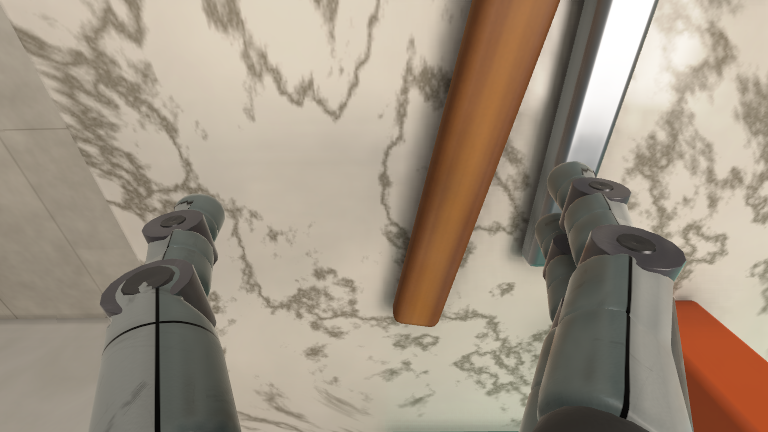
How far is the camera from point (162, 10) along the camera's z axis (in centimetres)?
16.4

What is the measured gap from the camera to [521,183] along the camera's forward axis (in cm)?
21.4

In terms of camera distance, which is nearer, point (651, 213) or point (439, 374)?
point (651, 213)

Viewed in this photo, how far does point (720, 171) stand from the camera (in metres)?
0.21

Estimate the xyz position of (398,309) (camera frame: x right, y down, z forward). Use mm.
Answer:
(12, 76, 247)

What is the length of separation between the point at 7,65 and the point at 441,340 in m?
1.63

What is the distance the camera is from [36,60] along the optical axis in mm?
177

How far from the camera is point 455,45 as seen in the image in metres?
0.17

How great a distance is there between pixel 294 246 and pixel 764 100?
32.4 centimetres

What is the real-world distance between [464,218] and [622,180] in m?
0.12

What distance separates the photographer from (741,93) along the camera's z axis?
0.18m

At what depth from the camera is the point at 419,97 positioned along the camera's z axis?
0.19 meters

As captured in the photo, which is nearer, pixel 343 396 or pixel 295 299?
pixel 295 299

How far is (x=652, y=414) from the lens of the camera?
1.52 inches

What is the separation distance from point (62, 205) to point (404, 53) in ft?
5.80

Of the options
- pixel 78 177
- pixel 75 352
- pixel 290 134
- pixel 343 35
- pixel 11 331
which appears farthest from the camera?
pixel 11 331

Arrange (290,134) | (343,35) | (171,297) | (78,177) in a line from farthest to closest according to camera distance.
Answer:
(78,177), (290,134), (343,35), (171,297)

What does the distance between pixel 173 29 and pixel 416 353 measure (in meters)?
0.32

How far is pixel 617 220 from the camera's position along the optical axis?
0.08 metres

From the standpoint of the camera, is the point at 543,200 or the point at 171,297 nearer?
the point at 171,297

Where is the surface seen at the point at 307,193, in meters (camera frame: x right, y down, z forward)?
(-0.055, -0.016, 0.219)

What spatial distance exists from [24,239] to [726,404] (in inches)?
86.27

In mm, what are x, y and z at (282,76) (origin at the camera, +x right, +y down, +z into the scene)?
(-60, -83, 180)
